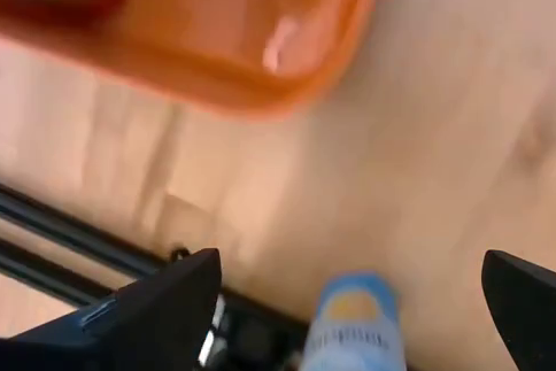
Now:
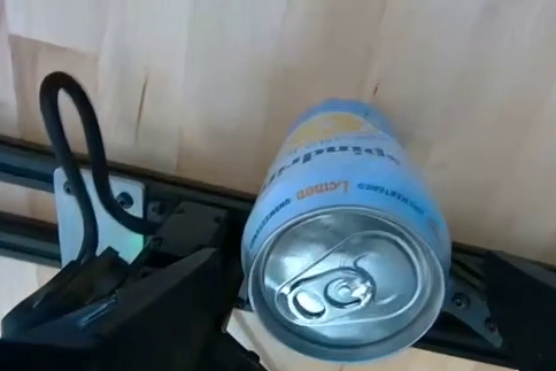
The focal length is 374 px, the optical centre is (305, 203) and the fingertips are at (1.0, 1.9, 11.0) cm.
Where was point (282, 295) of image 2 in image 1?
out of view
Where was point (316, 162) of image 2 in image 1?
[348, 347]
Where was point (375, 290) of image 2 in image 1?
out of view
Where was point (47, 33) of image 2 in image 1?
[188, 195]
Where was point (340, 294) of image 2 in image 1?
out of view
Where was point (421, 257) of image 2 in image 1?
out of view
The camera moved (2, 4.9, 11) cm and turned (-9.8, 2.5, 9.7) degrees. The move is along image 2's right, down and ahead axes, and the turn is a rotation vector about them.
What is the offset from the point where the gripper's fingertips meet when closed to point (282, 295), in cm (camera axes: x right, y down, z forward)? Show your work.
Same point in image 1: out of view, so can't triangulate
Depth by eye ≈ 10.1 cm
Right of the camera = (x − centre x) × depth / focal length = (282 − 305) × 10.1 / 374 = -0.6 cm
Down from the camera = (y − centre y) × depth / focal length = (295 − 203) × 10.1 / 374 = 2.5 cm
From the fingertips = (right, down, depth) − fingertips = (-0.6, 2.5, 10.1) − (1.0, 1.9, 11.0) = (-1.6, 0.6, -0.9) cm
Would closing now pinch that exact spot? yes
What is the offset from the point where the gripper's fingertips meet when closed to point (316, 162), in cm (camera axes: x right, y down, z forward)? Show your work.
Same point in image 1: (348, 347)
Lens distortion: small
Without the rotation = (348, 347) rotated by (9.8, -2.5, -9.7) degrees = (347, 270)
Parallax in y = 270 − 162 = 108 px
Pixels from centre = 270 − 203 = 67 px
Depth = (focal length × move down − pixels from centre × move ahead) / parallax = (374 × 4.9 − 67 × 11) / 108 = (1832.6 − 737) / 108 = 1095.6 / 108 = 10.1 cm
Right of the camera = (x − centre x) × depth / focal length = (316 − 305) × 10.1 / 374 = 0.3 cm
Down from the camera = (y − centre y) × depth / focal length = (162 − 203) × 10.1 / 374 = -1.1 cm
From the fingertips = (right, down, depth) − fingertips = (0.3, -1.1, 10.1) − (1.0, 1.9, 11.0) = (-0.7, -3.0, -0.9) cm
Would closing now pinch that exact spot? no
